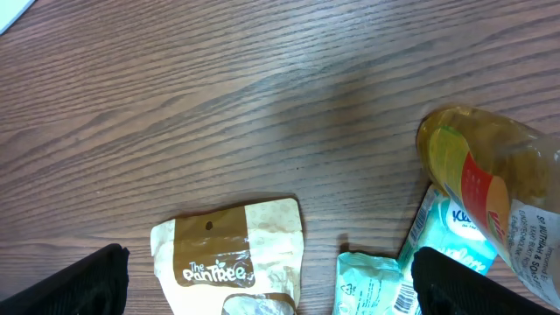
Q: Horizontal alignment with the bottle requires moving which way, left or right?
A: Right.
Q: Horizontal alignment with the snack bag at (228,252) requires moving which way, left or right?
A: Left.
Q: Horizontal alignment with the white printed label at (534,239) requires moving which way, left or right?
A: Right.
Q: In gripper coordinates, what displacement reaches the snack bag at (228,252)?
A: Left: 4.0 cm; down: 9.6 cm; forward: 10.6 cm.
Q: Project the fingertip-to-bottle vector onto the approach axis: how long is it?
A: 3.5 cm.
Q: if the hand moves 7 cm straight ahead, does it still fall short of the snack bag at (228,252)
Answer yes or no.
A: Yes.
